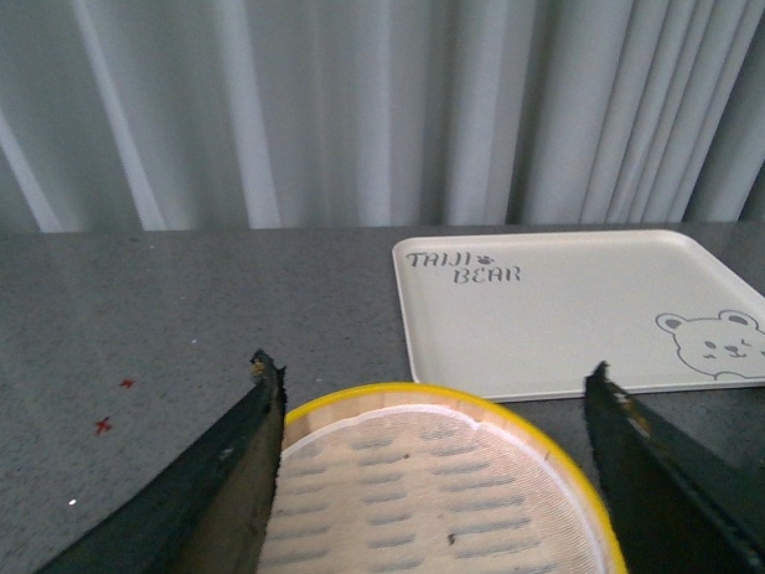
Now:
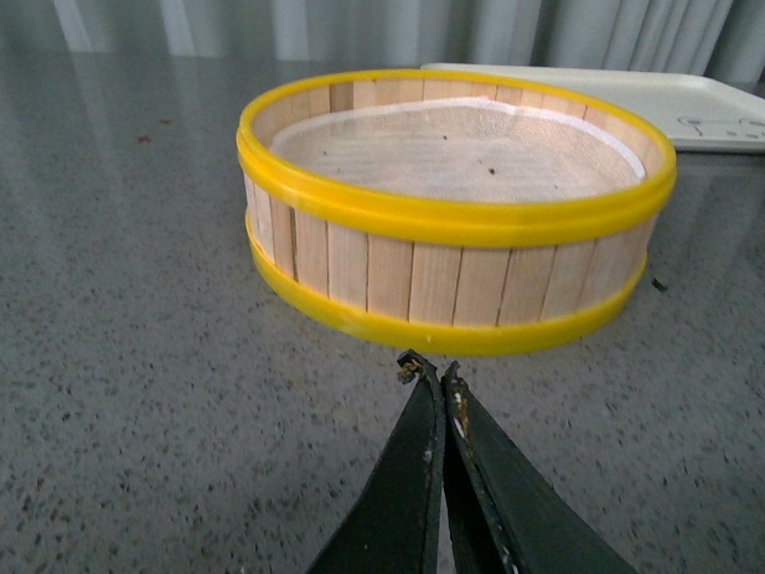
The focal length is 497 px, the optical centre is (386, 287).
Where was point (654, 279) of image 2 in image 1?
out of view
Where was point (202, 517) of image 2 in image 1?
out of view
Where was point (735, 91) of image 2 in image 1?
[715, 260]
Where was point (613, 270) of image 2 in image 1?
out of view
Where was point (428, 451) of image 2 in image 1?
on the gripper
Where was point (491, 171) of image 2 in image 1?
[451, 539]
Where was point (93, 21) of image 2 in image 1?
[64, 204]
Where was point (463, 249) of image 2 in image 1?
out of view
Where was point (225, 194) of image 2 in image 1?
hidden
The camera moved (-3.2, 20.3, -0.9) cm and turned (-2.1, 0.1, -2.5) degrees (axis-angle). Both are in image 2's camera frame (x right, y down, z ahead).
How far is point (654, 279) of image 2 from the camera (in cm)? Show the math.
Same point in image 1: out of view, so can't triangulate
Depth ≈ 25.6 cm
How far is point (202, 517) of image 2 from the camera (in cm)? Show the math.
Same point in image 1: out of view, so can't triangulate
Depth ≈ 14.2 cm
